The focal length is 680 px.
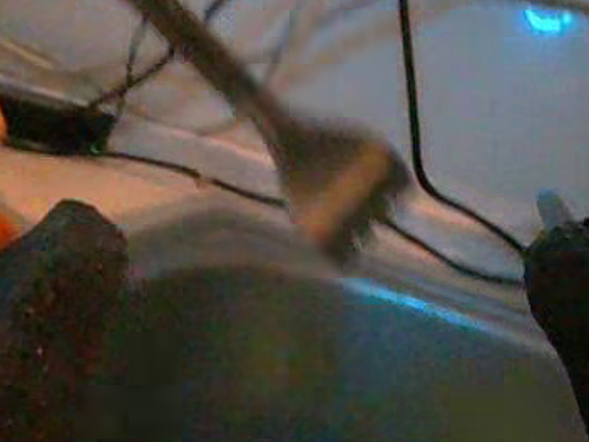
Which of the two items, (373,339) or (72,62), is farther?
(72,62)

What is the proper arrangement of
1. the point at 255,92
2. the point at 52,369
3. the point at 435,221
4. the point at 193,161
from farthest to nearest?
1. the point at 193,161
2. the point at 435,221
3. the point at 255,92
4. the point at 52,369

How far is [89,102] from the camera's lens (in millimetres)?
564

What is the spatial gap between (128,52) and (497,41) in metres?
0.308

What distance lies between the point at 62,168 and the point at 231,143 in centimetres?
13.9

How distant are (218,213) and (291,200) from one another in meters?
0.352

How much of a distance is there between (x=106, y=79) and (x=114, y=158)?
7.6cm

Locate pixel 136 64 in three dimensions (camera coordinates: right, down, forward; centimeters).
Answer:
(-13.6, -13.5, 57.0)

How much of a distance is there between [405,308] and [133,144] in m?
0.288

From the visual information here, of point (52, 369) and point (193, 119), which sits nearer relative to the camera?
point (52, 369)

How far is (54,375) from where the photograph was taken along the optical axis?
0.075 m

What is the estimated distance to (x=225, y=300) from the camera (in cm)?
42.2

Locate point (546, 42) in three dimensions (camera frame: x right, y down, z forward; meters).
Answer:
(0.176, -0.125, 0.462)

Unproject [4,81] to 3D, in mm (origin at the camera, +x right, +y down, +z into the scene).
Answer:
(-274, -132, 621)

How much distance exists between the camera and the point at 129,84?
1.877 feet

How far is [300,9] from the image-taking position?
1.688ft

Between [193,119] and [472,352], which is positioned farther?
[193,119]

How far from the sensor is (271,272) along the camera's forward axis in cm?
44.0

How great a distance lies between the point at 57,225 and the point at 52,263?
1.2 centimetres

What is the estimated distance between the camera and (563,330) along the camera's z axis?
0.094 metres

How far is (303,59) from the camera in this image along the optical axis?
0.524 meters

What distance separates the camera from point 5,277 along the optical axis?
0.247ft

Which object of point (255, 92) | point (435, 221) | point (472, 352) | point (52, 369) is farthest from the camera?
point (435, 221)
